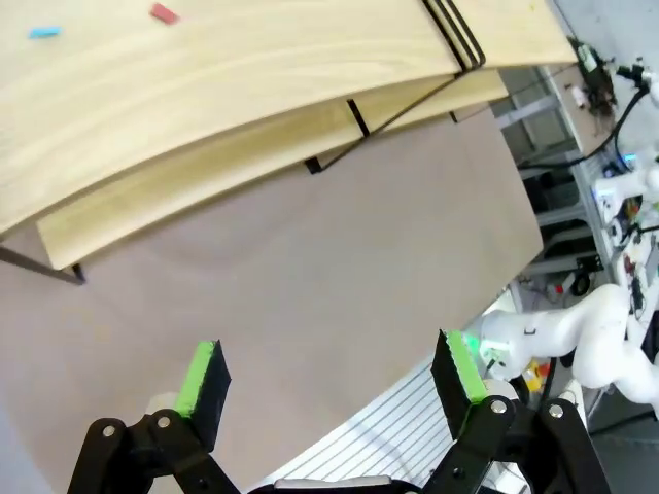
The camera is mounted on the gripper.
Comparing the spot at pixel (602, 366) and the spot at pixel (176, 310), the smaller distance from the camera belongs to the spot at pixel (176, 310).
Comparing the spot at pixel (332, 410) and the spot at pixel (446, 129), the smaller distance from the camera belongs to the spot at pixel (332, 410).
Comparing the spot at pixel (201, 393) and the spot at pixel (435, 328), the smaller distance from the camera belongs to the spot at pixel (201, 393).
